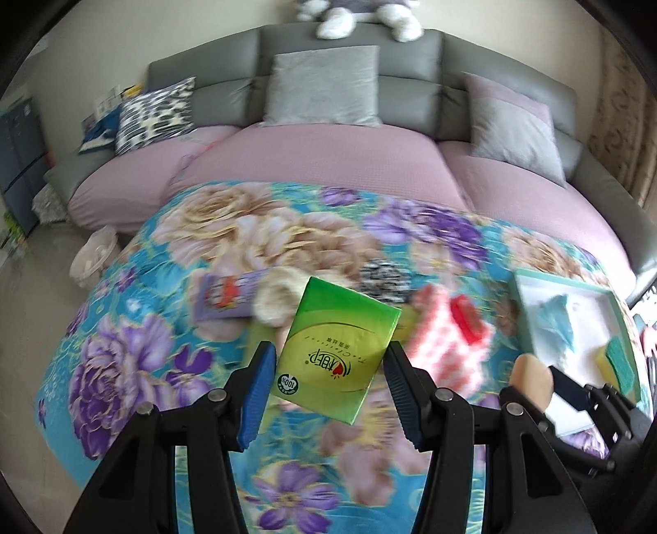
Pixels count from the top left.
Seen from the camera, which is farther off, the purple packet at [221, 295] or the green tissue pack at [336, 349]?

purple packet

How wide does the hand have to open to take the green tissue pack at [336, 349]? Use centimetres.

4.6

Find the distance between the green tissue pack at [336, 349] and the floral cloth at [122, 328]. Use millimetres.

305

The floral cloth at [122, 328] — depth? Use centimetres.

24.8

